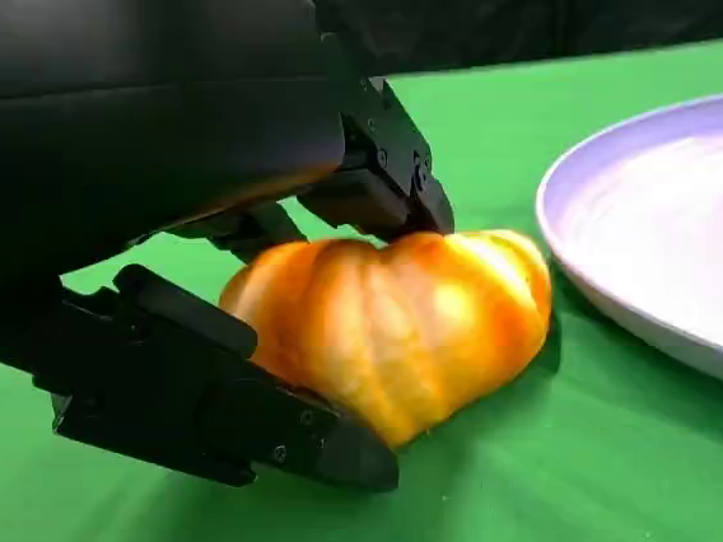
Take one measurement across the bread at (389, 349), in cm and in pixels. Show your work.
Real size ≈ 5.2 cm
Edges: (382, 247), (397, 446)
Size in pixels = sqrt((397 - 382)^2 + (446 - 247)^2) = 200 px
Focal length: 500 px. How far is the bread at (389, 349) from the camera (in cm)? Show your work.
Distance from the camera = focal length * real size / size in pixels = 500 * 5.2 / 200 = 13.0 cm
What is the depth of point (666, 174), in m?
0.219
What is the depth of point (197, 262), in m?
0.273
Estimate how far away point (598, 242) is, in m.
0.192
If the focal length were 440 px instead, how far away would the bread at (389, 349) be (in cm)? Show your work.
Distance from the camera = focal length * real size / size in pixels = 440 * 5.2 / 200 = 11.4 cm
